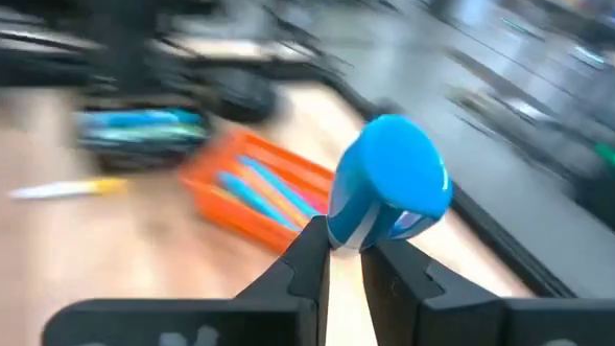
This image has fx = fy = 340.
How far is the blue cap seen at 389,189 from me, looking through this camera, in metres? -> 0.06 metres
whats closer to the camera pixel 9,140 or pixel 493,87 -> pixel 9,140
Out of pixel 604,182 and pixel 395,229, which is closer in? -> pixel 395,229
So how far away from us is pixel 94,214 in this picture, in metres? -> 0.34 metres
how far apart the blue cap seen at 389,189 and pixel 493,87
Measure in metres. -> 3.45 metres
